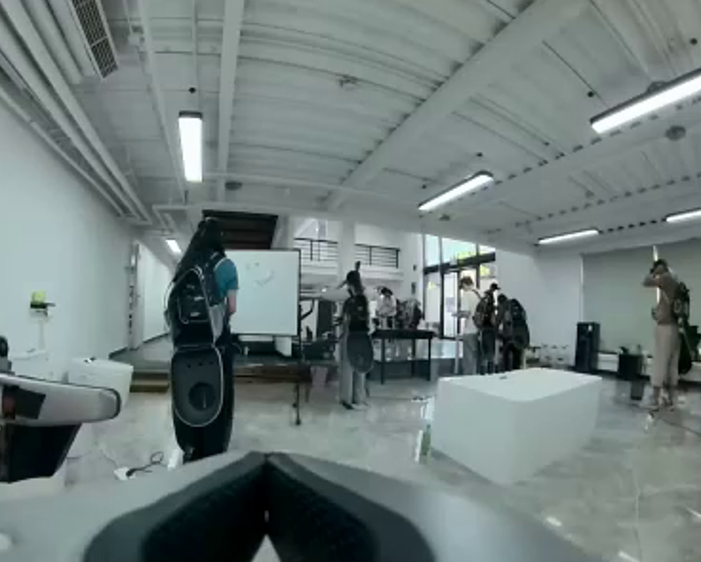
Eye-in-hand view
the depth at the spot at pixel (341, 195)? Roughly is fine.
around 4.1m
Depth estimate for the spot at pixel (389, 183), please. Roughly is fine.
around 4.2m
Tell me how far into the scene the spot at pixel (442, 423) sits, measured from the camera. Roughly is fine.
around 2.2m
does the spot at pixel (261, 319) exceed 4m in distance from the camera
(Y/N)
N
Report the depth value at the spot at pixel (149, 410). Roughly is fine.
around 2.2m
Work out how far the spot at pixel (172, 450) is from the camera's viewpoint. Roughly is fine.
around 1.6m
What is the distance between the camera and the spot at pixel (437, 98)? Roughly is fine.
around 2.3m
